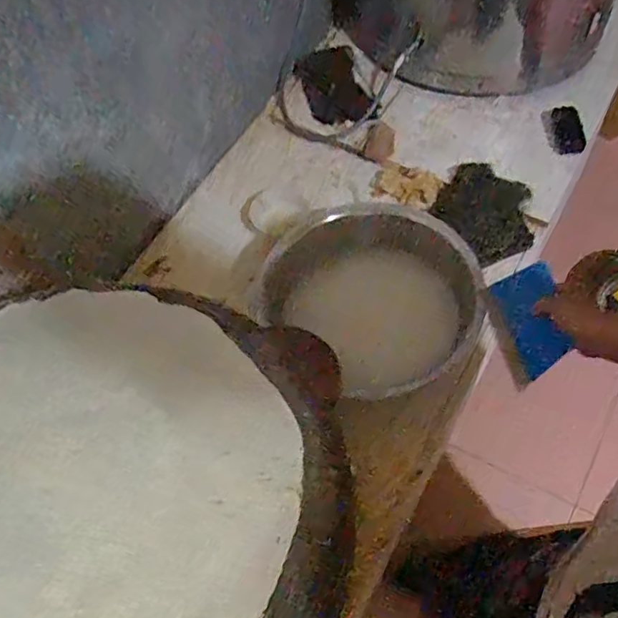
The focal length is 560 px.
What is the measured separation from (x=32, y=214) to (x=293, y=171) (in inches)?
17.68

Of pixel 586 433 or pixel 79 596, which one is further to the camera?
pixel 586 433

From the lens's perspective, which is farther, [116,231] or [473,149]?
[473,149]

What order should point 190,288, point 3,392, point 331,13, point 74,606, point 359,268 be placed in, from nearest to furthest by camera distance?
point 74,606, point 3,392, point 359,268, point 190,288, point 331,13

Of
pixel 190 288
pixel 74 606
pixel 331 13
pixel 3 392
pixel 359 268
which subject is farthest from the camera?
pixel 331 13

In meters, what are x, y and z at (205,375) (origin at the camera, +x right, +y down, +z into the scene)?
(-0.105, 0.073, 0.599)

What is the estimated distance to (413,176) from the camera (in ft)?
3.529

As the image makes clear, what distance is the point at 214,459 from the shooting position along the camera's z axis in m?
0.554

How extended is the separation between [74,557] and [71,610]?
4.6cm

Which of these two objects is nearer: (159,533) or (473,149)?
(159,533)

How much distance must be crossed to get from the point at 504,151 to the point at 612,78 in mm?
310

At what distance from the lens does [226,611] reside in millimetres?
474

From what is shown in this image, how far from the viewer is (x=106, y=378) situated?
0.622 m

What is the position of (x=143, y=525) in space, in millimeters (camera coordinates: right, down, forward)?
(-154, 205, 526)

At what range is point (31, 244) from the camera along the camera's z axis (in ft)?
2.898

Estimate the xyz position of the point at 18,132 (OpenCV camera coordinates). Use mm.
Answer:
(-365, -216, 830)

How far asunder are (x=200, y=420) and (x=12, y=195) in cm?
47.1

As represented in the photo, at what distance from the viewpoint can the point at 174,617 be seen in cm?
47.7

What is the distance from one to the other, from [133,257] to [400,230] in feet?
1.478

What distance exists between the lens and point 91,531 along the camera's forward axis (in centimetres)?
52.9

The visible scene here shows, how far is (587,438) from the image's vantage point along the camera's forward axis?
123.6 centimetres

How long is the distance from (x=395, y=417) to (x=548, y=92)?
0.864 m

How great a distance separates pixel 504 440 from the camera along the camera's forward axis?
1.307m
